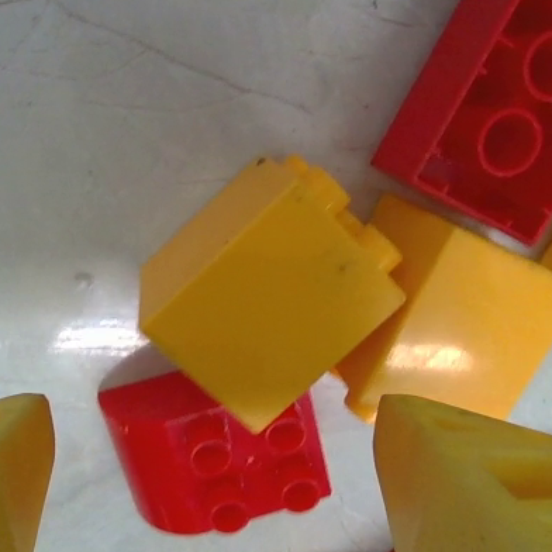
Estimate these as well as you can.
- wrist-cam vertical offset from the tool axis to the yellow lego located at (272,282): Up by 2 centimeters.
- the red lego located at (551,38) left-right relation to gripper: Right.
- the red lego located at (551,38) forward offset from the jaw tips along the gripper's pointing direction: 4 centimeters.
- Camera frame vertical offset sign from the gripper's centerline for the red lego located at (551,38): Up.
- the yellow lego located at (272,282) side relative to gripper (left/right): Right.
